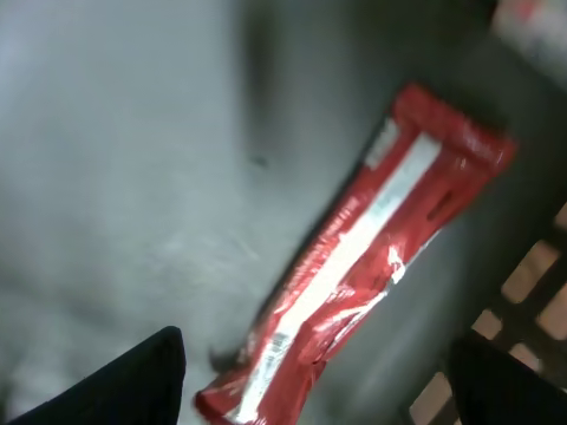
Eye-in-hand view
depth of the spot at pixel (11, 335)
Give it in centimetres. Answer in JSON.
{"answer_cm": 19}
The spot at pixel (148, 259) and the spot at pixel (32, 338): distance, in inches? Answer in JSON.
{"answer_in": 3}
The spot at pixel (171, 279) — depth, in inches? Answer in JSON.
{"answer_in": 7}
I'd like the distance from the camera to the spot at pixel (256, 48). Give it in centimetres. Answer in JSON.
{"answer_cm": 15}
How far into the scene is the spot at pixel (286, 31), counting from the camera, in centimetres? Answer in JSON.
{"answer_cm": 14}
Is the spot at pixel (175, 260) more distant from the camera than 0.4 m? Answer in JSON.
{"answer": false}
